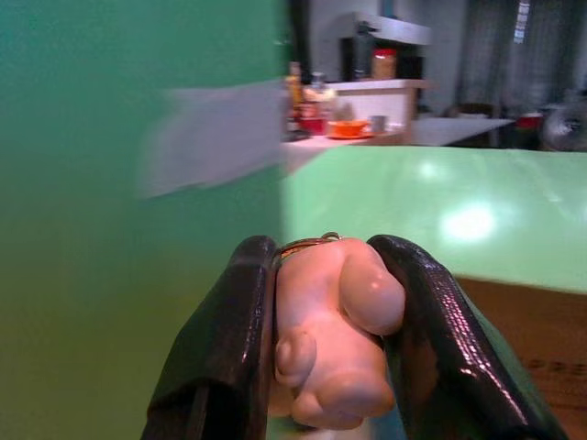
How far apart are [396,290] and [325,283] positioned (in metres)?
0.015

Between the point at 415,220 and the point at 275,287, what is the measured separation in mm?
331

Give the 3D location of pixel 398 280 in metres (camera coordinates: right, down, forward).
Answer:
(0.021, 0.013, 0.077)

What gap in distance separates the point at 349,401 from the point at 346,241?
0.115ft

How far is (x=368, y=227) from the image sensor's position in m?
0.370

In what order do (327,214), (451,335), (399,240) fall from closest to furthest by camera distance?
(451,335) < (399,240) < (327,214)

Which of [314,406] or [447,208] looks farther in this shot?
[447,208]

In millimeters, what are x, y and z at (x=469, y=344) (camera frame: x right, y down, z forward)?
(27, 20, 59)

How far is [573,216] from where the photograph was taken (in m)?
0.391

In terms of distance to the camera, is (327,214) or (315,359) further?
(327,214)

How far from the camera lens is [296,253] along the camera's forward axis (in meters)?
0.091

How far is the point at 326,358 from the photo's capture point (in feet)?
0.229

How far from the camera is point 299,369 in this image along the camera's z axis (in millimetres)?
68

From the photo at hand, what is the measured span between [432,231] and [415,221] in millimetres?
30

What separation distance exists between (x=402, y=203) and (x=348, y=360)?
385mm

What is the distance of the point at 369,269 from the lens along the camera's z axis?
0.075 m

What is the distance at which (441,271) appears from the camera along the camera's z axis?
0.072 metres

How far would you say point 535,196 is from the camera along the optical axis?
45.6cm

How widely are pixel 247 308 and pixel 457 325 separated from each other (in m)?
0.035

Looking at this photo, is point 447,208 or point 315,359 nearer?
point 315,359

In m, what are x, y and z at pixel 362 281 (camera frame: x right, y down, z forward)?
(0.013, 0.012, 0.073)

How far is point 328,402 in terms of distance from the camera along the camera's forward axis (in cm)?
6.7

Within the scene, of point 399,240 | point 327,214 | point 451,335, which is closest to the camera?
point 451,335
